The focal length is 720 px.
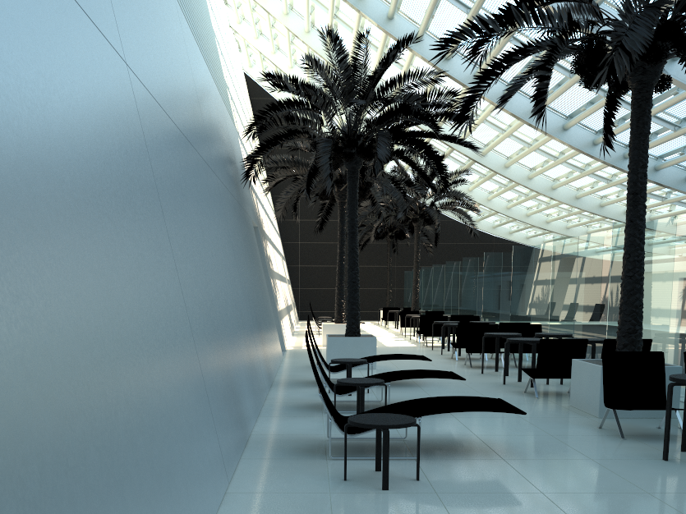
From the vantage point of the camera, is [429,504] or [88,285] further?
[429,504]

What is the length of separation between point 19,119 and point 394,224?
119 feet

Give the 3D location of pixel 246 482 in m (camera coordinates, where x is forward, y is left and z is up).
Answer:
(5.56, 0.78, -1.80)

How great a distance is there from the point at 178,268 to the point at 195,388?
1041 mm

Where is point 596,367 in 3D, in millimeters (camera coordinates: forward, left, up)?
(8963, -3158, -1374)

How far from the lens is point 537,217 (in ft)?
110

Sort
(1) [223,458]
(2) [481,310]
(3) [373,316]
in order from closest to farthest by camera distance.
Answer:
(1) [223,458]
(2) [481,310]
(3) [373,316]

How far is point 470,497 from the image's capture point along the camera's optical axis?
5218 mm

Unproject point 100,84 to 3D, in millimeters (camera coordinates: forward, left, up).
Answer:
(4540, 1467, 1023)

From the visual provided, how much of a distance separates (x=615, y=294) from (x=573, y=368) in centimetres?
254

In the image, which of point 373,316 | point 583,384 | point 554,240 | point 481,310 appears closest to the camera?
point 583,384

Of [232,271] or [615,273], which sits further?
[615,273]

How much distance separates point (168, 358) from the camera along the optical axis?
14.6 feet

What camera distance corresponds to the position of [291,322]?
2701cm

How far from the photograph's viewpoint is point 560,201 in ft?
90.2

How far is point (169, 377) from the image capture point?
4352mm

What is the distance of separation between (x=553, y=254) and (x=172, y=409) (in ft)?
38.2

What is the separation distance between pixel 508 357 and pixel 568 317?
6.61 ft

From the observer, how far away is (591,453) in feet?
22.2

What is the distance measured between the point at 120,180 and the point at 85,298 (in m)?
1.44

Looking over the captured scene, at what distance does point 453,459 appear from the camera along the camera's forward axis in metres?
6.46

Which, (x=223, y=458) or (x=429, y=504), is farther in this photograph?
(x=223, y=458)

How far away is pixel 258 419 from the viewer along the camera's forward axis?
8437mm
